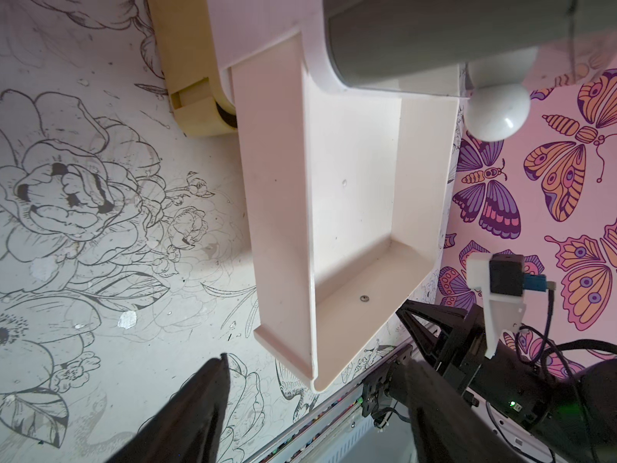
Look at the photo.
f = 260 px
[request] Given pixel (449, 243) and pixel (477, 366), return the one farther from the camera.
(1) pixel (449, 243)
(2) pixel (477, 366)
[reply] 1
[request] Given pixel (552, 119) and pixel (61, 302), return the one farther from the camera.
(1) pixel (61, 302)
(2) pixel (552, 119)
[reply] 2
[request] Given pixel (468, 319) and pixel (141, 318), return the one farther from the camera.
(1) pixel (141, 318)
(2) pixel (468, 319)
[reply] 2
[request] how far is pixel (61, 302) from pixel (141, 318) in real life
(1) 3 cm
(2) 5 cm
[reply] 2
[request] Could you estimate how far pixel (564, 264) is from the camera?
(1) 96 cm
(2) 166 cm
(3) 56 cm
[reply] 3
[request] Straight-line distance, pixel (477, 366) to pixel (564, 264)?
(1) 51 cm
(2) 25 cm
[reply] 1
